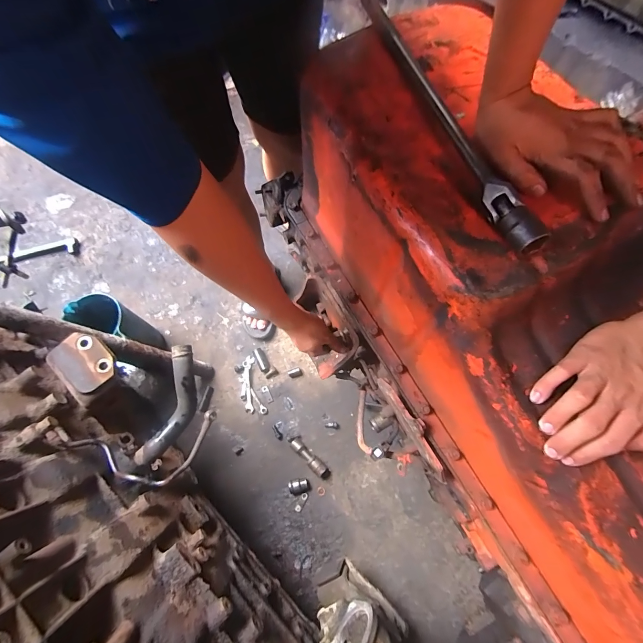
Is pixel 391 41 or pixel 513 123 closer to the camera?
pixel 513 123

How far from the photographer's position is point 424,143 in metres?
0.366

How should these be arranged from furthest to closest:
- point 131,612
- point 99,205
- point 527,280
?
point 99,205, point 131,612, point 527,280

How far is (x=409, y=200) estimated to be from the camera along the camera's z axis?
333 mm

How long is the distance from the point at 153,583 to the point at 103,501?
0.166 meters

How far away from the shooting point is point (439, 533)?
916 millimetres

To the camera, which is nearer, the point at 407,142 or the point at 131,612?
the point at 407,142

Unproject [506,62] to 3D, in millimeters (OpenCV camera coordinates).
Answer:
(182, -255, 312)

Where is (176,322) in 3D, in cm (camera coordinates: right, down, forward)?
(-53.2, 0.4, 115.8)

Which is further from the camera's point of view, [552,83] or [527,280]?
[552,83]

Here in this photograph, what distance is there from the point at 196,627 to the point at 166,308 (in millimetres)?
941

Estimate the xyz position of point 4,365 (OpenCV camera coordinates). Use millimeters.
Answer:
(-625, 86, 623)

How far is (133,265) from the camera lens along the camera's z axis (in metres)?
1.253

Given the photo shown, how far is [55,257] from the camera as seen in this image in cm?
128.0

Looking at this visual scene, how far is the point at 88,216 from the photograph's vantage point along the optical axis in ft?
4.387

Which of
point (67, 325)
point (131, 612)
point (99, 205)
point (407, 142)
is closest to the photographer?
point (407, 142)

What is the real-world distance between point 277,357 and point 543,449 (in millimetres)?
865

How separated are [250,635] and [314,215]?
77.2cm

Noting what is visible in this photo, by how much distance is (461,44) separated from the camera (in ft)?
1.335

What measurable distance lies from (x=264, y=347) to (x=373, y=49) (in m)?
0.874

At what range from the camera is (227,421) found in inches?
40.73

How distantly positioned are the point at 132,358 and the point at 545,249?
47.15 inches

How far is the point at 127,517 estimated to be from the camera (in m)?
0.571
